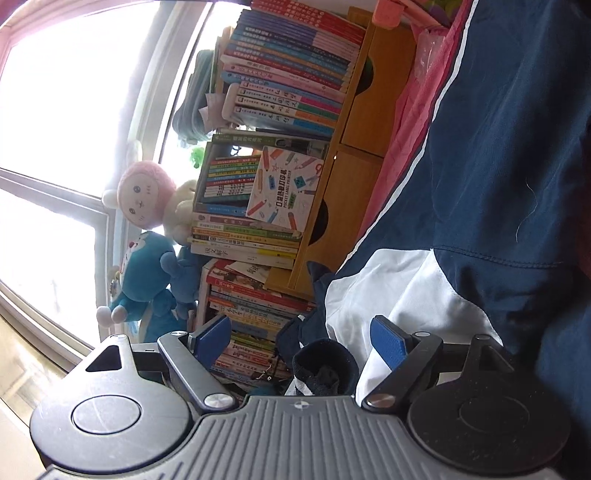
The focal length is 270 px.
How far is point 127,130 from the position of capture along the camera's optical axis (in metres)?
0.540

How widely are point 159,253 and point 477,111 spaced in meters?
0.543

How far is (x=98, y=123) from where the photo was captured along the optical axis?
546mm

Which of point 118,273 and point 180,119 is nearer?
point 180,119

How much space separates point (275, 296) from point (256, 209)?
0.146m

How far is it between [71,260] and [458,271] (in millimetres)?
993

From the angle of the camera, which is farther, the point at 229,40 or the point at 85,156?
the point at 85,156

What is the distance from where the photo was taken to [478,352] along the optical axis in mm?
72

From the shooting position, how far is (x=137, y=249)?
48.8 cm

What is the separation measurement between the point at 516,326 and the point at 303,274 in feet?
1.226

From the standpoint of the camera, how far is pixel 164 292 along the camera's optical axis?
52.9 cm

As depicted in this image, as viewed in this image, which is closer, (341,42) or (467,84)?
(467,84)

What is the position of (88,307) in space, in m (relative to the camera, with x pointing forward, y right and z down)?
(0.737, -0.726, 0.181)

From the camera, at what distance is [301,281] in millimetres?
441

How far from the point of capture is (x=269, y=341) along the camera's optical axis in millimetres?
544

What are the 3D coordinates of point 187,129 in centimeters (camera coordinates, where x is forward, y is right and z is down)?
(47.1, -22.0, -24.4)

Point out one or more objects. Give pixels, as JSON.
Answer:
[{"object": "bright window", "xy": [66, 110]}, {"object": "jacket", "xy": [498, 166]}]

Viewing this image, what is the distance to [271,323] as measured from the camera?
1.692 ft
